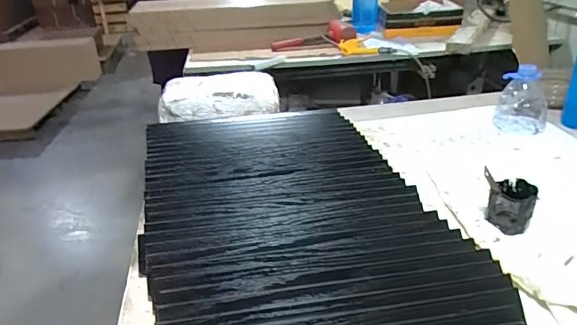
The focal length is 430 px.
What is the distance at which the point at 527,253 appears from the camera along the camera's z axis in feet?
1.821

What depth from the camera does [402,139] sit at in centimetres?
89.1

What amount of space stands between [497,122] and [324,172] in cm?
47.0

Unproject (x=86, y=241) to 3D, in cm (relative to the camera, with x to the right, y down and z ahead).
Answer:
(-114.2, 44.7, 243.2)

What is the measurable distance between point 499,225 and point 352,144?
272 millimetres

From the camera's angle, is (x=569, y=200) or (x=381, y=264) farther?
(x=569, y=200)

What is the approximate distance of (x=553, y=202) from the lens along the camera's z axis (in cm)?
66.7

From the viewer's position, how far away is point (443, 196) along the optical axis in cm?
70.8

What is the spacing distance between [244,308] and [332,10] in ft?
4.846

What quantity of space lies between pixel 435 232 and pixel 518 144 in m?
0.421

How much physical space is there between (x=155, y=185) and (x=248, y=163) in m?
0.157

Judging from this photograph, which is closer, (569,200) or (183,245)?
(183,245)

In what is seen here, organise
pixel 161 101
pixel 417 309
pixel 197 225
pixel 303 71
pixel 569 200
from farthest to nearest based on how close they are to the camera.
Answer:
pixel 303 71 → pixel 161 101 → pixel 569 200 → pixel 197 225 → pixel 417 309

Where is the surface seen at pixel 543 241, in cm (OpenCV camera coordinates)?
(33.9, 10.5, 57.4)

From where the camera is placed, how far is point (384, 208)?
60.9cm

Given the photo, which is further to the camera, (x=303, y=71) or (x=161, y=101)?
(x=303, y=71)

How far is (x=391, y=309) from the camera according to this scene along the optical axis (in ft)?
1.487

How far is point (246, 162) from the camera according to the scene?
0.753 m

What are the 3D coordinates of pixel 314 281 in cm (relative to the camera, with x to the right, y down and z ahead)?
(3.0, 13.6, 49.4)

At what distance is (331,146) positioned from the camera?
0.778 meters

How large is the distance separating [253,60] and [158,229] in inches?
47.53

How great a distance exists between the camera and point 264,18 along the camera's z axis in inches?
74.12

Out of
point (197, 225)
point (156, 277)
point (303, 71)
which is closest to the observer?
point (156, 277)
